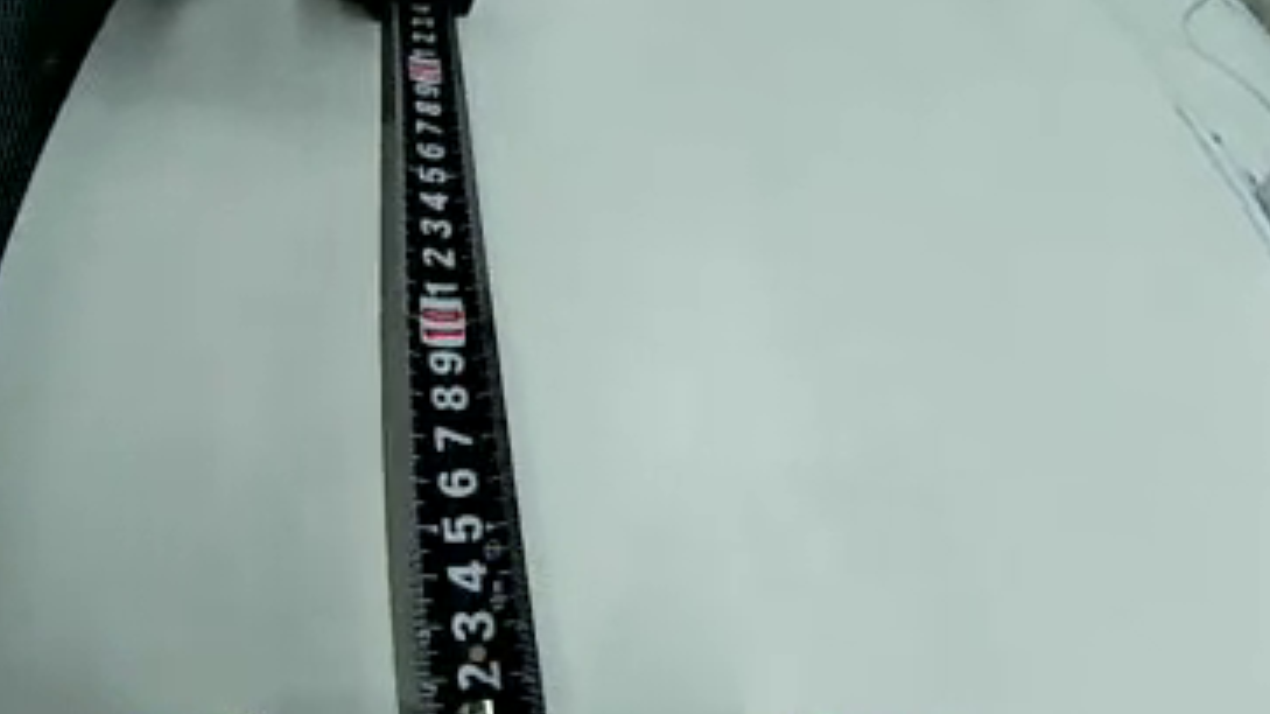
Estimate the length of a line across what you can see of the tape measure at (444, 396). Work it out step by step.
True span ≈ 2.6 cm
Endpoints: (389, 404), (503, 389)
Apparent span = √((503 − 389)² + (404 − 389)²) = 115 px
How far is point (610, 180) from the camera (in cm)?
21.6
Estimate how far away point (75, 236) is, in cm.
19.5
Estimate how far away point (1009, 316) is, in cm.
20.5
